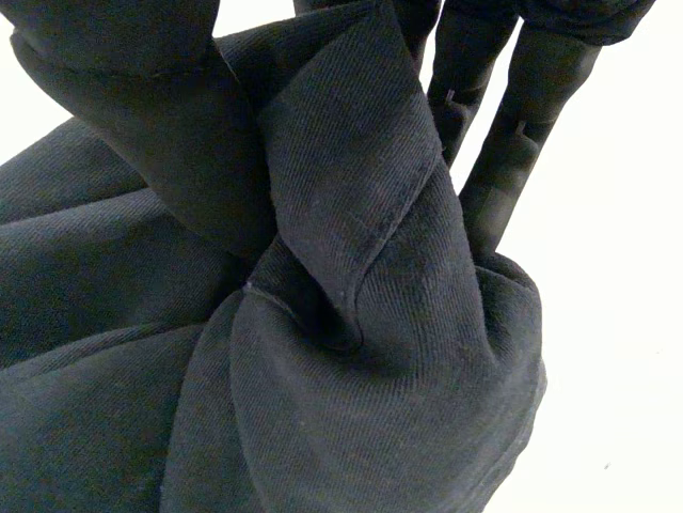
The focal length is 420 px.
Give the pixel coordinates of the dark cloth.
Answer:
(363, 354)

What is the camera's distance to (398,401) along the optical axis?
3.01 inches

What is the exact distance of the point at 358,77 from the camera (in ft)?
0.237

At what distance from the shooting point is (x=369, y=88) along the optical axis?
0.073m

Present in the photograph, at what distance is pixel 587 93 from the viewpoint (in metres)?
0.531

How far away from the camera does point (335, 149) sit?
0.075m

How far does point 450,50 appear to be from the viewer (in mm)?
131

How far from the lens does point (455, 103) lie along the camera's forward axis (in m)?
0.143

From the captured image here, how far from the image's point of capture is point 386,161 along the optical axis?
7.2 cm
